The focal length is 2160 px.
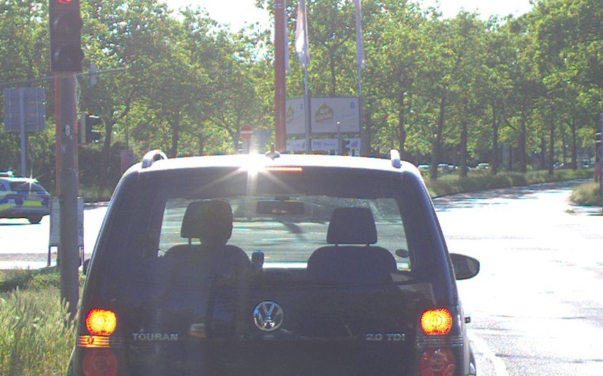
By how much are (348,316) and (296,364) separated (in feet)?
0.92

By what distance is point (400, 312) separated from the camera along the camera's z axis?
335 inches

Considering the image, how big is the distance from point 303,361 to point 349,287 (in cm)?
36

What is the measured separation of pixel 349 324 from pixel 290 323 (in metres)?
0.24

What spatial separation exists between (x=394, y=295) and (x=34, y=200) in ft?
196

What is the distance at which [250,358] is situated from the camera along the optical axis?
8532 millimetres

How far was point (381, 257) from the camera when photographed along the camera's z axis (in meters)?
8.62

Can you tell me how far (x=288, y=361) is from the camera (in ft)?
28.3

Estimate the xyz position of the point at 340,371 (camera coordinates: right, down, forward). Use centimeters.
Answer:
(16, 72, 851)

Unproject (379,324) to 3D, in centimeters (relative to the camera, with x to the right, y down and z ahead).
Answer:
(31, 53, 849)

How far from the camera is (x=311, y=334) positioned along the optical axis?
8459mm

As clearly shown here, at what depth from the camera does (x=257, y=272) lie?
1032 centimetres

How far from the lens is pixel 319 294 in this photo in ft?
27.9

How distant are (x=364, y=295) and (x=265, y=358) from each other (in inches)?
18.3

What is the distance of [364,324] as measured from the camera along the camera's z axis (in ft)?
27.8

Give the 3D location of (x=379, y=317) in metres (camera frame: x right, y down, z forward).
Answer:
(0.31, 0.51, 8.56)

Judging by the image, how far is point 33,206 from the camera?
67.6 meters

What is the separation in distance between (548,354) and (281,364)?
1063 centimetres
